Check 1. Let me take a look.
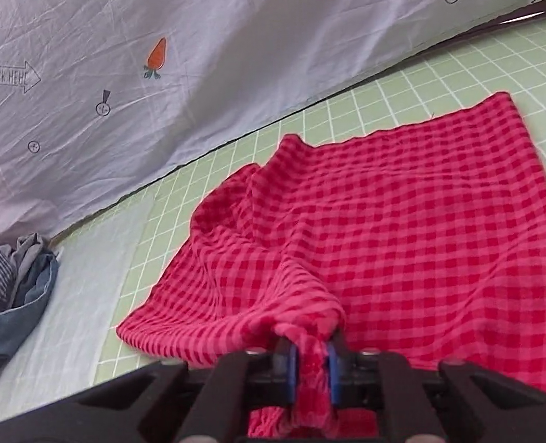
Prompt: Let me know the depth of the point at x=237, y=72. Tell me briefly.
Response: Estimated at 21.7 in.

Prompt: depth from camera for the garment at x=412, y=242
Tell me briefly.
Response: Looks like 11.3 in.

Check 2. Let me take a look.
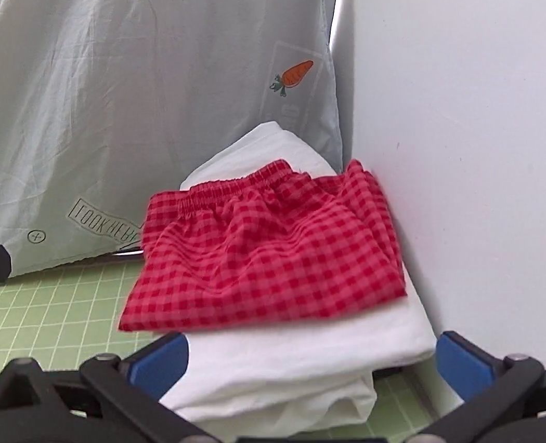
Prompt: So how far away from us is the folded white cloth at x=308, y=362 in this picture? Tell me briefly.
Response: The depth is 10.9 in.

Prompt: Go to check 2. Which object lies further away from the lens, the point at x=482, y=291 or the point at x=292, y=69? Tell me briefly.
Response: The point at x=292, y=69, I'd say.

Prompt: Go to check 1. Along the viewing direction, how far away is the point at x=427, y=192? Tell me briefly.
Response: The point at x=427, y=192 sits about 12.1 in away.

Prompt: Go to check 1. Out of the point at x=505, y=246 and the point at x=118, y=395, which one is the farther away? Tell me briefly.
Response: Looks like the point at x=505, y=246.

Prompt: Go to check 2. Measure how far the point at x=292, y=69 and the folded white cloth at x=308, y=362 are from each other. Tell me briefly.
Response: Estimated: 14.0 in.

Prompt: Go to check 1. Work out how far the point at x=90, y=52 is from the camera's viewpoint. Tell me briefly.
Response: Close to 21.8 in.

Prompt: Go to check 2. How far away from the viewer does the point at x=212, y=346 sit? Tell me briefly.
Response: Around 11.9 in.

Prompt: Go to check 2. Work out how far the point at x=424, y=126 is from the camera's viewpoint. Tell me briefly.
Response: The depth is 11.6 in.

